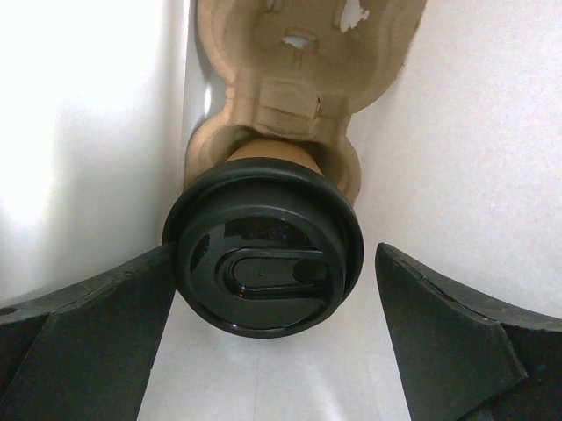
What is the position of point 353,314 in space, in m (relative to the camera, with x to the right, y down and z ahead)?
(0.038, 0.061, 0.198)

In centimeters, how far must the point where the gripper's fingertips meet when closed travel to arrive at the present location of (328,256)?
2.8

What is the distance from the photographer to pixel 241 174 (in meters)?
0.169

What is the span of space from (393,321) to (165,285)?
3.43 inches

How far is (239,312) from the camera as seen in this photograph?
0.174 m

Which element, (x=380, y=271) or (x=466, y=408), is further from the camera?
(x=380, y=271)

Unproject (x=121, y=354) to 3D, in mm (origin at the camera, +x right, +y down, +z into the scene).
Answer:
(-49, 43, 101)

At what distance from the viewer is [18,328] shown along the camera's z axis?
0.064 m

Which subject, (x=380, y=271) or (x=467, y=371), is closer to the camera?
(x=467, y=371)

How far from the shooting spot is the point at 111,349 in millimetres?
95

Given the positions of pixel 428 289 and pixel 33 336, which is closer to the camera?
pixel 33 336

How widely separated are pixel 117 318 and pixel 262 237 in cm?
7.4

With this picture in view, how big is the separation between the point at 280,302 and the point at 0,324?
0.409 feet

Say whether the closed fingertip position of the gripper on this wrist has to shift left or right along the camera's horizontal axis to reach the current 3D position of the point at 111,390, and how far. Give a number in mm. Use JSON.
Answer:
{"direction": "left", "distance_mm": 44}

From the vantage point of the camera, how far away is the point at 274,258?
0.165 m

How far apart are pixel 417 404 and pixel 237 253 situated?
3.73 inches

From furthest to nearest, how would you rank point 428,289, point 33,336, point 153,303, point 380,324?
point 380,324
point 153,303
point 428,289
point 33,336

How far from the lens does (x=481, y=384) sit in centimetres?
6.8

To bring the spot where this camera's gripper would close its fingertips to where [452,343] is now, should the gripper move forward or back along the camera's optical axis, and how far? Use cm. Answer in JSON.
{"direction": "back", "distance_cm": 7.0}

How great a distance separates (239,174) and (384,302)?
88mm

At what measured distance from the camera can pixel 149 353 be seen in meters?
0.120

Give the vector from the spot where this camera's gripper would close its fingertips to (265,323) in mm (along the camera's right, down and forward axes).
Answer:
(-6, 41, 28)

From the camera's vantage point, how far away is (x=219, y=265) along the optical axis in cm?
16.6

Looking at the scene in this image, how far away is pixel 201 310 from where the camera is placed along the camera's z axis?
172 mm

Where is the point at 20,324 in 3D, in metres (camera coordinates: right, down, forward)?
(-0.050, 0.022, 0.064)

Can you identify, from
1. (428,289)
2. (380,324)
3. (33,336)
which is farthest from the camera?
(380,324)

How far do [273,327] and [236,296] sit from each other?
27 millimetres
